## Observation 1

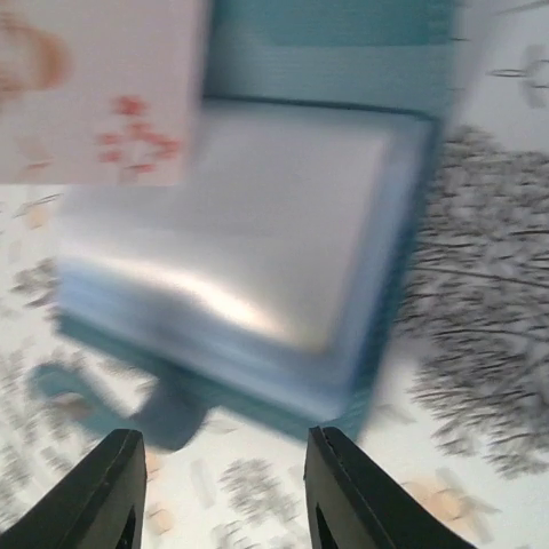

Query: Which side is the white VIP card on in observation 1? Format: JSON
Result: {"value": "left"}
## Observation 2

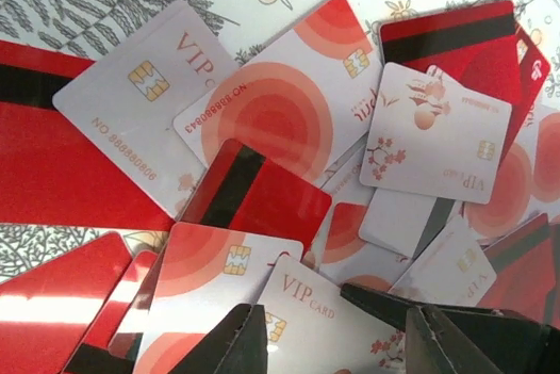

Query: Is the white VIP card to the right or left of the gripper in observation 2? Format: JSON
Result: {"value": "right"}
